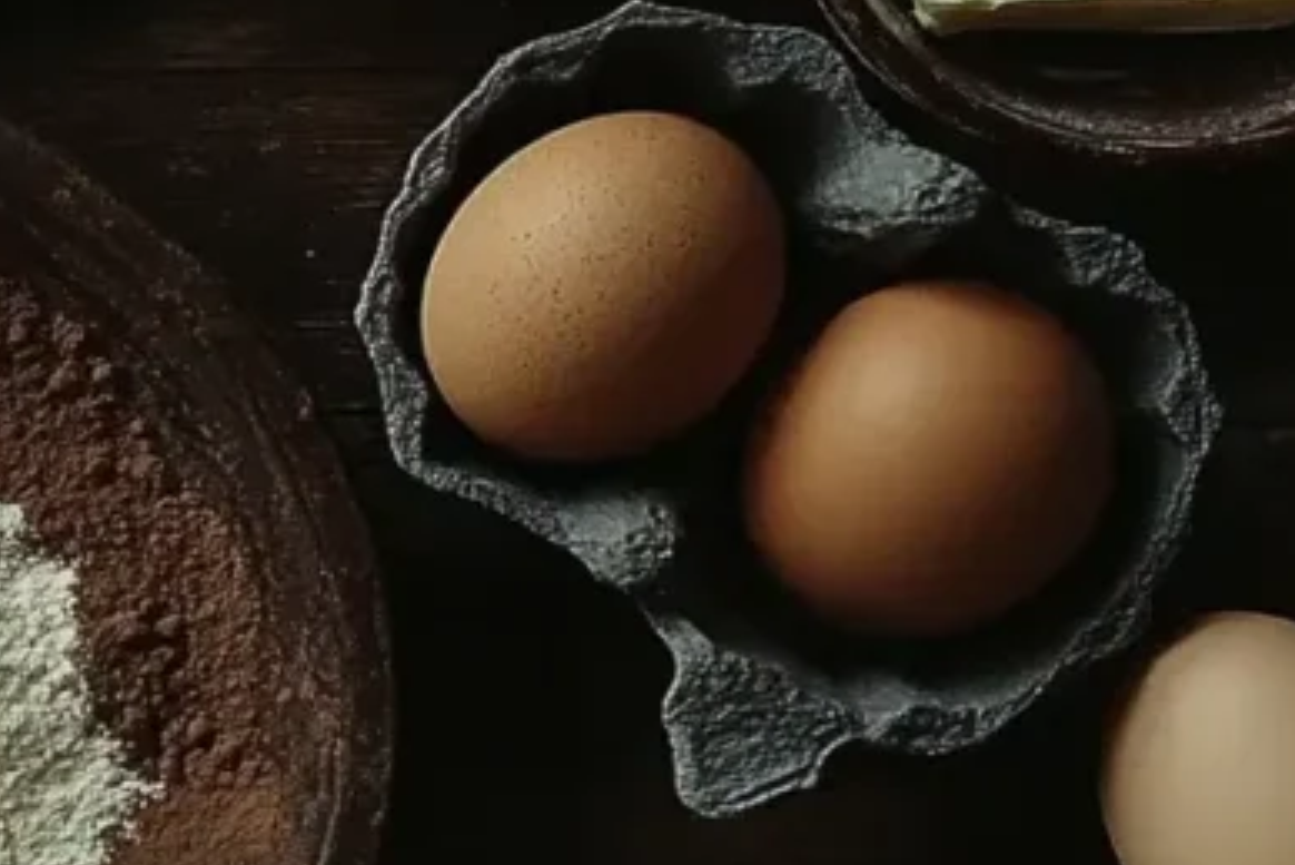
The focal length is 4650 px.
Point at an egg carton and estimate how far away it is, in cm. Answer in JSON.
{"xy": [692, 485], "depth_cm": 64.8}
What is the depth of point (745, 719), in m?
0.631
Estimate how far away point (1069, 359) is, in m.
0.626
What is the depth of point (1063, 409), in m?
0.621
